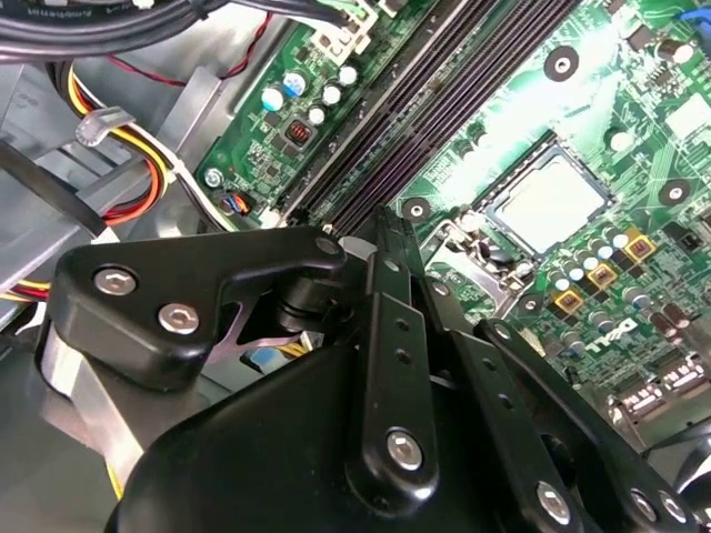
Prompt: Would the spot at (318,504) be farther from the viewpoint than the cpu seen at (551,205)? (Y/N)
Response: N

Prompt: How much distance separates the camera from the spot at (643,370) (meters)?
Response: 0.230m

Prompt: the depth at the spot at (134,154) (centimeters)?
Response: 16.2cm

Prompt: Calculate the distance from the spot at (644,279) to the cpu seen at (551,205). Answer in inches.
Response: 2.6in

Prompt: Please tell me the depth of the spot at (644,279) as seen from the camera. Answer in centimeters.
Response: 20.1cm

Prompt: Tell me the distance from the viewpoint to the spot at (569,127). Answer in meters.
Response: 0.168m

